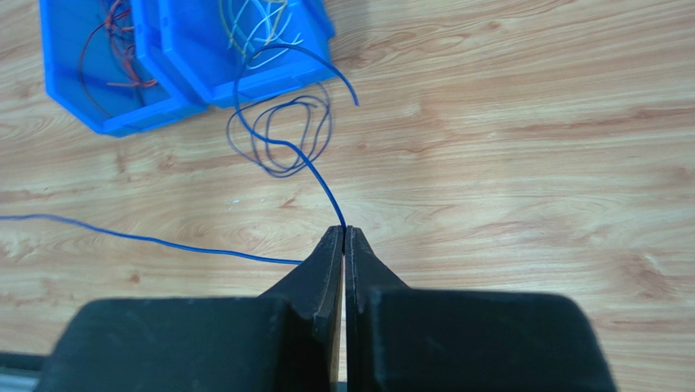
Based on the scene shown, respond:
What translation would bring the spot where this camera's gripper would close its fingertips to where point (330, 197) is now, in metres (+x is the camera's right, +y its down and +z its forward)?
(-0.014, -0.013, 0.253)

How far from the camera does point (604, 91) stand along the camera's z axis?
1.064 ft

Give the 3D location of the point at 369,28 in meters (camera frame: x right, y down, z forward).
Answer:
(0.029, -0.189, 0.400)

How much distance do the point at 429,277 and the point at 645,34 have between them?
300 millimetres

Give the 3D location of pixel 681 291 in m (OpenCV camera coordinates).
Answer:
(0.290, 0.084, 0.300)

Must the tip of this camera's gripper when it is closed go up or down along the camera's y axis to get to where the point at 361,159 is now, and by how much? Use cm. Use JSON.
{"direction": "up", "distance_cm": 5.6}

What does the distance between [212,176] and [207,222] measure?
60mm

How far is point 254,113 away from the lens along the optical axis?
1.454 ft

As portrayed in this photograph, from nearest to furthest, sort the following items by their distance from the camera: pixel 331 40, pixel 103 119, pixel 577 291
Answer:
1. pixel 577 291
2. pixel 331 40
3. pixel 103 119

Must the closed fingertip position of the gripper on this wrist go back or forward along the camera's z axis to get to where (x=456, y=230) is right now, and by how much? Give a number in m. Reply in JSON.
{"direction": "forward", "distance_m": 0.211}

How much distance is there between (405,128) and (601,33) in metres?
0.201

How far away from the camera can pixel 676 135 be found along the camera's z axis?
306 millimetres

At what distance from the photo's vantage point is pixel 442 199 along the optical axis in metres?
0.366

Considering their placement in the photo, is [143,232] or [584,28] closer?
[584,28]

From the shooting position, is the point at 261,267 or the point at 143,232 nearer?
the point at 261,267

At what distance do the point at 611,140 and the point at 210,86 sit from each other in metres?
0.408

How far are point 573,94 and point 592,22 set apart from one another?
0.070 meters

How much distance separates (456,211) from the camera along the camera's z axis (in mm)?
361

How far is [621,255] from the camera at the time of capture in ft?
1.031

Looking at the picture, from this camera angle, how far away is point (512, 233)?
0.344m

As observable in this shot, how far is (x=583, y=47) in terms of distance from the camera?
331 millimetres

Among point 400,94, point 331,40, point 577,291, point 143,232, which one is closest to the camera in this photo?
point 577,291

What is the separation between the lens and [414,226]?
374 mm

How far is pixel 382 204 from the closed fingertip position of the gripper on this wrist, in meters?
0.241

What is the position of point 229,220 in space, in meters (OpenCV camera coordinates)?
(-0.145, 0.034, 0.448)

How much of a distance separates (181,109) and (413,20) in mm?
288

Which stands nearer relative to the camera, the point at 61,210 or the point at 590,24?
the point at 590,24
